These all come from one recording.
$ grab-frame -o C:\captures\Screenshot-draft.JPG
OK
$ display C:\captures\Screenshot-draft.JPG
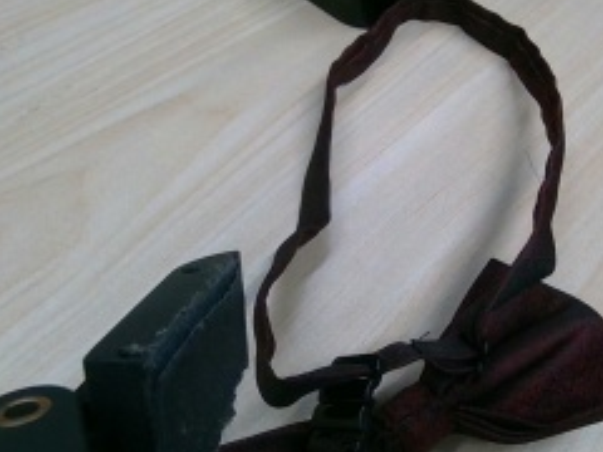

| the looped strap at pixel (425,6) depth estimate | 22.6cm |
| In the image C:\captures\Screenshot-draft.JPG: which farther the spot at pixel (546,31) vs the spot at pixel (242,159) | the spot at pixel (546,31) |
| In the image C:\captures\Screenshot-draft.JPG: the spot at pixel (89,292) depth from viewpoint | 16.7cm |
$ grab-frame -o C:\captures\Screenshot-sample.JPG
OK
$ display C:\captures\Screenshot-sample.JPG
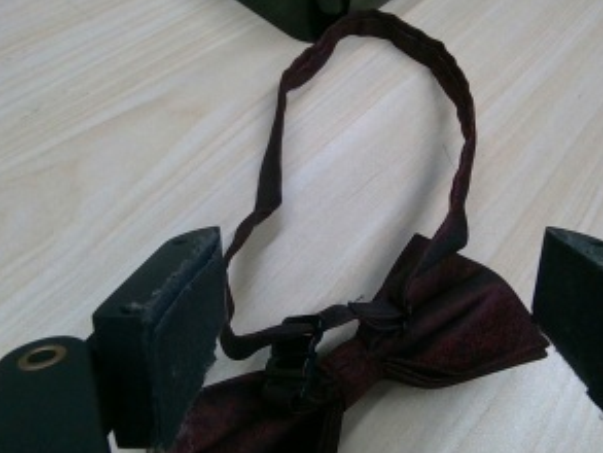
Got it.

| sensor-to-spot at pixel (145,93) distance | 19.9cm |
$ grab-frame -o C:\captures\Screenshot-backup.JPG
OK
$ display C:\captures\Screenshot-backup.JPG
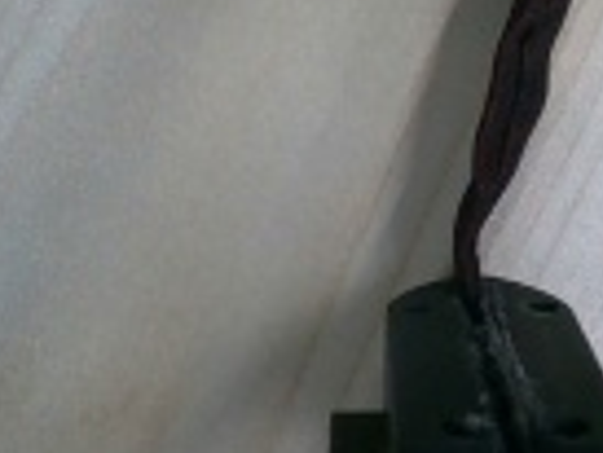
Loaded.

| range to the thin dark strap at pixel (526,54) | 10.8cm |
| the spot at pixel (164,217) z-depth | 10.7cm |
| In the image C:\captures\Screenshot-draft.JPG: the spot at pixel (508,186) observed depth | 18.3cm |
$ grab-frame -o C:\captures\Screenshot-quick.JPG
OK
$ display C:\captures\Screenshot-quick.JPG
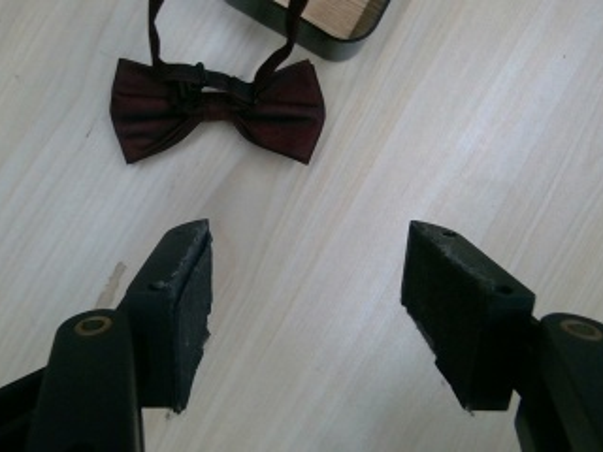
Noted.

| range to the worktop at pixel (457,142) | 25.6cm |
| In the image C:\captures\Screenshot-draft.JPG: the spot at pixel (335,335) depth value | 15.7cm |
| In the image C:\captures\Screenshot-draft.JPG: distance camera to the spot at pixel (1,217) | 18.1cm |
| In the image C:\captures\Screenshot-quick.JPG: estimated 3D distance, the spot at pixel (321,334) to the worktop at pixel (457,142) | 14.3cm |
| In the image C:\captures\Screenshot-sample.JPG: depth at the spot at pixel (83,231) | 16.6cm |
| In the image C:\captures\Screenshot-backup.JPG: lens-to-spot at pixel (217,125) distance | 10.7cm |
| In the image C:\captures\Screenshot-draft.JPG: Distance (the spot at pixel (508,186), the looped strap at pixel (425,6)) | 9.1cm |
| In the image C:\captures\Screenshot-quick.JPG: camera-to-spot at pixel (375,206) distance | 25.1cm |
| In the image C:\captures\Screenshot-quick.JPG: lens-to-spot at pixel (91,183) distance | 23.1cm |
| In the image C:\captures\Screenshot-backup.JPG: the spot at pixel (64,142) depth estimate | 10.7cm |
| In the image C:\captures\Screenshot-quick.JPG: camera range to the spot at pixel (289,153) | 22.9cm |
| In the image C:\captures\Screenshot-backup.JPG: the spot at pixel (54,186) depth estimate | 10.7cm |
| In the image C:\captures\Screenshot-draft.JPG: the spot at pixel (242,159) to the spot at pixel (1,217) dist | 7.4cm |
